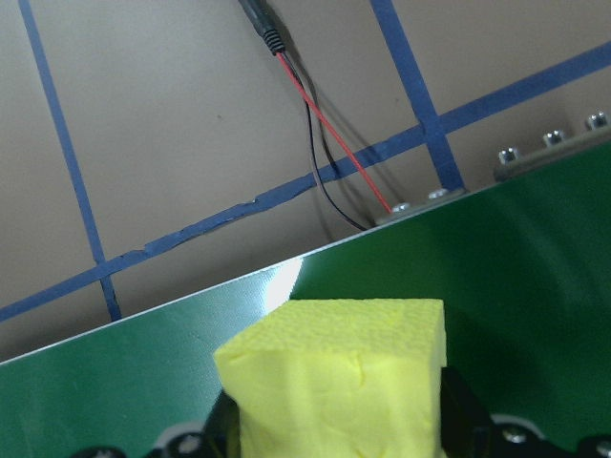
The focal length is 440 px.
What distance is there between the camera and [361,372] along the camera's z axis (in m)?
0.118

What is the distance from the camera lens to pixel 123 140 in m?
0.302

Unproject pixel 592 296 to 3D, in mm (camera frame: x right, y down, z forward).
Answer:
(90, 22, 140)

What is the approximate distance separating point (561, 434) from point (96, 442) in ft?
0.695

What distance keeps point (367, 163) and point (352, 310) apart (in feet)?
0.345

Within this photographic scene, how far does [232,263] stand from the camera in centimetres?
27.2

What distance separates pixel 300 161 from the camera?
0.827ft

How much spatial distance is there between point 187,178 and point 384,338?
0.195m

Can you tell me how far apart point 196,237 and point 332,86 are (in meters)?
0.125

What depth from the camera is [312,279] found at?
17.6 cm

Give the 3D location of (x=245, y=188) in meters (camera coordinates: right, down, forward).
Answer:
(-0.038, -0.024, 0.266)

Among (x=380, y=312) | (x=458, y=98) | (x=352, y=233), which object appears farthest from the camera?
(x=352, y=233)

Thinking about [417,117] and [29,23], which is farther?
[29,23]

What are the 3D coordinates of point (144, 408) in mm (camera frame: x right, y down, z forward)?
(-79, 87, 213)

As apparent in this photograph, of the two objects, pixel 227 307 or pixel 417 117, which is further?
pixel 417 117

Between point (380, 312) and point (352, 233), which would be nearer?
point (380, 312)

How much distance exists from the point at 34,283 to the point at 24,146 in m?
0.107

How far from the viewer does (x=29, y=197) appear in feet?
1.116

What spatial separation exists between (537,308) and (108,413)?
0.668 ft

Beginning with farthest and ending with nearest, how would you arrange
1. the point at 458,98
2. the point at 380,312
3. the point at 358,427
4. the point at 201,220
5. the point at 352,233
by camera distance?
1. the point at 201,220
2. the point at 352,233
3. the point at 458,98
4. the point at 380,312
5. the point at 358,427

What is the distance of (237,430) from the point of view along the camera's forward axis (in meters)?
0.133

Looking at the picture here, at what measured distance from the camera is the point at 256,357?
0.419ft

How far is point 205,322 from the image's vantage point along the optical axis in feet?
0.648
